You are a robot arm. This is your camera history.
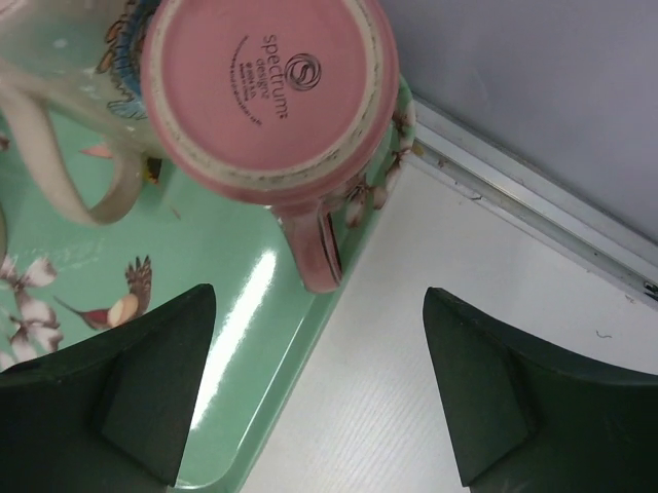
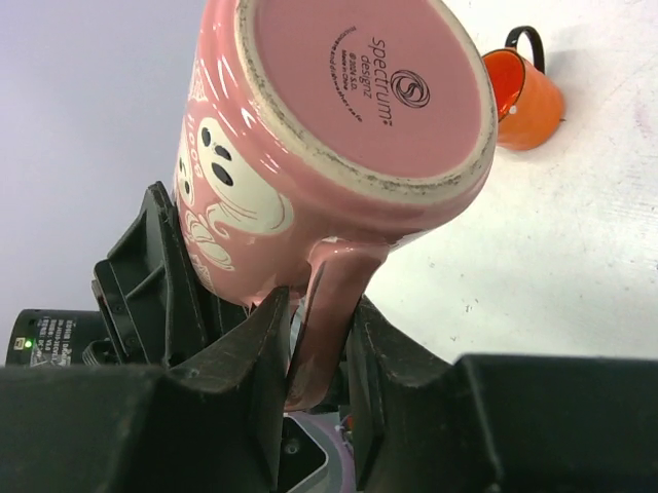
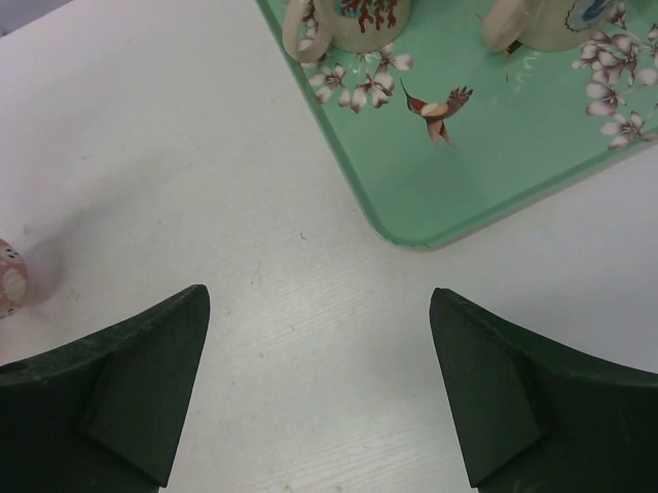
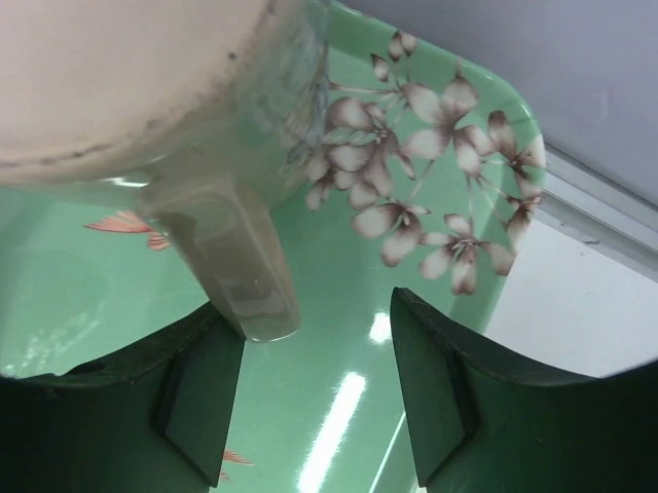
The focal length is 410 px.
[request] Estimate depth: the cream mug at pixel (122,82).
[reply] 4.5 cm
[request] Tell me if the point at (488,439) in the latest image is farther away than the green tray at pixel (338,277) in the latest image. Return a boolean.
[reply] False
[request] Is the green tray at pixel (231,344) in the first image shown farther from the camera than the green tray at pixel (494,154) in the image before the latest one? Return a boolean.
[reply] False
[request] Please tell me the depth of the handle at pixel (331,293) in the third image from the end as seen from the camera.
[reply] 10.9 cm
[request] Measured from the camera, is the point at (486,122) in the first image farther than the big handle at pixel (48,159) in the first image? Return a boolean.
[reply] True
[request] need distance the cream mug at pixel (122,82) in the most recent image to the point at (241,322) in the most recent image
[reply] 8.0 cm
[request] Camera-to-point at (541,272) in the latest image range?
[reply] 20.0 cm
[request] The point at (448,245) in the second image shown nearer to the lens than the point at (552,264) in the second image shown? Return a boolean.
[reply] False
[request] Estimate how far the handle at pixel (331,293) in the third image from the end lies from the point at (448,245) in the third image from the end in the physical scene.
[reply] 46.2 cm
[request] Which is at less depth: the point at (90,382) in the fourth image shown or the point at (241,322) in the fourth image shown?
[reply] The point at (90,382) in the fourth image shown
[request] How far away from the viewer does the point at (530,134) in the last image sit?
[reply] 17.7 cm
